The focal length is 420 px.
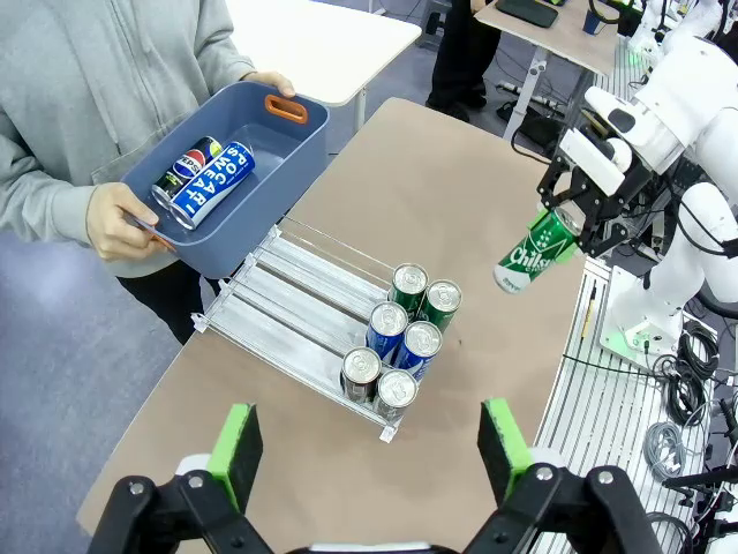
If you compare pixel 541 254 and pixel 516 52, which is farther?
pixel 516 52

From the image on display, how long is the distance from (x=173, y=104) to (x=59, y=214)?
9.48 inches

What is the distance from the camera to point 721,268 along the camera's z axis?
539 mm

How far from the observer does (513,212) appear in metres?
0.862

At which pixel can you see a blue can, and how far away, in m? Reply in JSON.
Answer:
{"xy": [215, 184], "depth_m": 0.528}

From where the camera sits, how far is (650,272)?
2.538 ft

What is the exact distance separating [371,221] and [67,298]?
167.1 centimetres

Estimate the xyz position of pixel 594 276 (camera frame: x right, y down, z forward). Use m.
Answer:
(0.579, -0.010, 0.969)

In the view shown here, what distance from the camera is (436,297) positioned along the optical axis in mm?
581

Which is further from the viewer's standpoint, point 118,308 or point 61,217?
point 118,308

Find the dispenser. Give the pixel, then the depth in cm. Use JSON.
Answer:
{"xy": [303, 304], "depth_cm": 71.1}

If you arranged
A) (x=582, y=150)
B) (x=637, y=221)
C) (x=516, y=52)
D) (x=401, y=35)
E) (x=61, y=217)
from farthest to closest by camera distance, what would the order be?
(x=516, y=52) → (x=637, y=221) → (x=401, y=35) → (x=61, y=217) → (x=582, y=150)

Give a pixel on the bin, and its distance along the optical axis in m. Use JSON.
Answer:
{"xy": [277, 148], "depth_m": 0.615}

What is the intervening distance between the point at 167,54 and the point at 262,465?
63.5 cm

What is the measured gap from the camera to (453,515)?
21.96 inches

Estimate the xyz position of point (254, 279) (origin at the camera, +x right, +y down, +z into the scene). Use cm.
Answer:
(-20.9, -0.1, 72.8)

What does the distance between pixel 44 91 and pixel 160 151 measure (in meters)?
0.196

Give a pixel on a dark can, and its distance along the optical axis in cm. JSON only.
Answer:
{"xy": [188, 165], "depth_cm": 53.1}

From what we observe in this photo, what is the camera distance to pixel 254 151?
2.022ft

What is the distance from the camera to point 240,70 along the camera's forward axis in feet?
2.022

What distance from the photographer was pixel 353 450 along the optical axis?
0.601 m
